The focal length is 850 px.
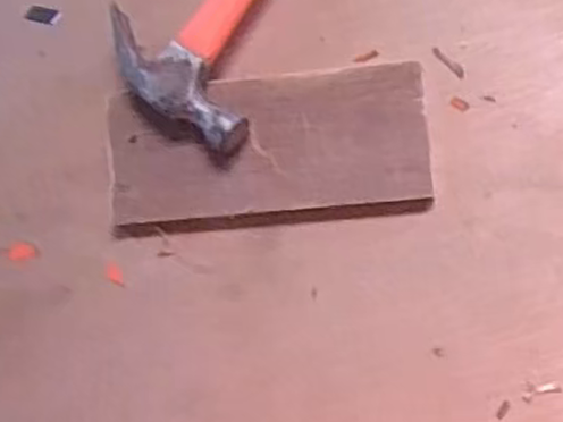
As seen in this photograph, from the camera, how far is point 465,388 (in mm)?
457

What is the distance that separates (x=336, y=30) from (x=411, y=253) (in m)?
0.134

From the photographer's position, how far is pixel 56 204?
0.514 m

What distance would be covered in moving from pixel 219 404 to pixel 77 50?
219 mm

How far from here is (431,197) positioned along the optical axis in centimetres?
46.5

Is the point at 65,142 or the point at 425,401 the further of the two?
the point at 65,142

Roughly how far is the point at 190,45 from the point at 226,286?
0.444ft

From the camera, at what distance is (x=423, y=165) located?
46.2cm

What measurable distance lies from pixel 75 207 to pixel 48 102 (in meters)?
0.063

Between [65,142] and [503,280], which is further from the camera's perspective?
[65,142]

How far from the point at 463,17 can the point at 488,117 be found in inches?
2.30

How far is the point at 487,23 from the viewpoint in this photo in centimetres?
47.0

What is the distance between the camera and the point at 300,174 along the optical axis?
0.474 metres

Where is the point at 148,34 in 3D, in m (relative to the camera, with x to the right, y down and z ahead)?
(-0.076, -0.101, 0.494)

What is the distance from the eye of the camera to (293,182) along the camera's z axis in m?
0.474

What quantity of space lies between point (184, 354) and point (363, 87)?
0.595 feet

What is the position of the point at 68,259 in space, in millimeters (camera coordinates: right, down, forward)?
(-124, 28, 510)

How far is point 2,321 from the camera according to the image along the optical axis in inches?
20.48

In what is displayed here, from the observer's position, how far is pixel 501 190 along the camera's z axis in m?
0.464

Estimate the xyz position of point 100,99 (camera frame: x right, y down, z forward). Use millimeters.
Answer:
(-104, -64, 500)
